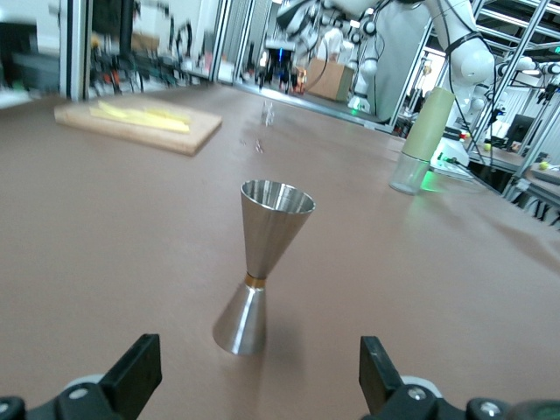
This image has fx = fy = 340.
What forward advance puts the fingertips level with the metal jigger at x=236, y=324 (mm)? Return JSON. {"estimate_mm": 74}
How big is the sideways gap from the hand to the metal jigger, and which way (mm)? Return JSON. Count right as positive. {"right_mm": -23}
